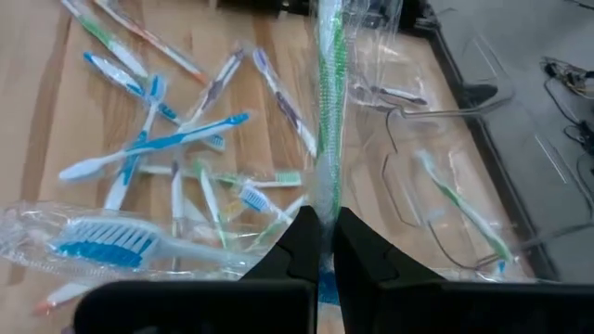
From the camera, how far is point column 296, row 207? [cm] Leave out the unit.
33.1
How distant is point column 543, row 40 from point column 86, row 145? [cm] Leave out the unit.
396.0
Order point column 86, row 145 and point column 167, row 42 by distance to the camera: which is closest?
point column 86, row 145
